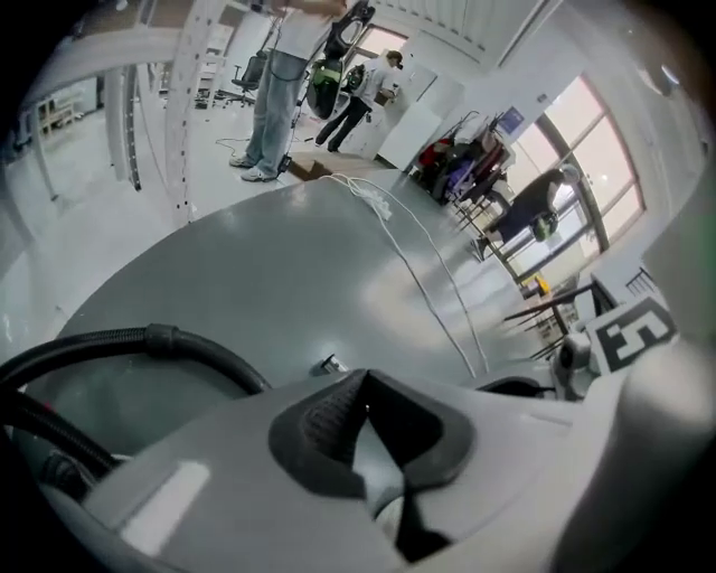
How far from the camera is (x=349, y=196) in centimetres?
74.0

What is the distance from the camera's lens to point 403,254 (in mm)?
701

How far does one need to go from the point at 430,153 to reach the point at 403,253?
2.665 meters

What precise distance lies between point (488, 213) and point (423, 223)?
312.4cm

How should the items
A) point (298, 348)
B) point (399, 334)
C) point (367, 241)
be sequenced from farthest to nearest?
point (367, 241)
point (399, 334)
point (298, 348)

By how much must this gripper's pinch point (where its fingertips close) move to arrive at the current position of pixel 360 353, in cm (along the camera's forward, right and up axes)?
(25.4, -0.9, -9.3)

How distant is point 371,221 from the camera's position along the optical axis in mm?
713

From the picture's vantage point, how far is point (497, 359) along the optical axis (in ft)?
2.291

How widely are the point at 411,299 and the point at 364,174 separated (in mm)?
1070

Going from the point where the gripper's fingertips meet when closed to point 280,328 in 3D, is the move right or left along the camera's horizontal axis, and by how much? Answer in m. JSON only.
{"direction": "left", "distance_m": 0.163}

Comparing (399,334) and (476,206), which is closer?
(399,334)

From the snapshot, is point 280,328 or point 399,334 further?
point 399,334

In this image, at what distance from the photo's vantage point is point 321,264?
43.8 cm

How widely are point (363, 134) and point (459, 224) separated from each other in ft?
7.153

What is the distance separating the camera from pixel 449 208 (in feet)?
9.186

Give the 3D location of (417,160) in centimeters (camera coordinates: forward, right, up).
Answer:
(234.5, 94.0, 211.6)

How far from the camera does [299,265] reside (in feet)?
1.306

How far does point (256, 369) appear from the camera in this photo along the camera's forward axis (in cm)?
24.5

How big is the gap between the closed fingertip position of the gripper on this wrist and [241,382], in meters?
0.234

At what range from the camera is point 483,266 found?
168.3 cm

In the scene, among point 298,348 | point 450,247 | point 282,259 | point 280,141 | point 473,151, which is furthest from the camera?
point 473,151

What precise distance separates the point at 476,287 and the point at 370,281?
0.976 meters

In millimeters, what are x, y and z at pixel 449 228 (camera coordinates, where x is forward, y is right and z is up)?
(1639, 941, 632)

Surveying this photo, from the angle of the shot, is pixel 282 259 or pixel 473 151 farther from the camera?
pixel 473 151

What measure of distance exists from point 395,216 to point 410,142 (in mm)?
2269

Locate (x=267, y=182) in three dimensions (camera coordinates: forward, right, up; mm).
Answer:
(1007, -665, 751)

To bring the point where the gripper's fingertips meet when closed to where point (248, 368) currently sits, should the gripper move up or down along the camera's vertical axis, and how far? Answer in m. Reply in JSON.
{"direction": "down", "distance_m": 0.073}
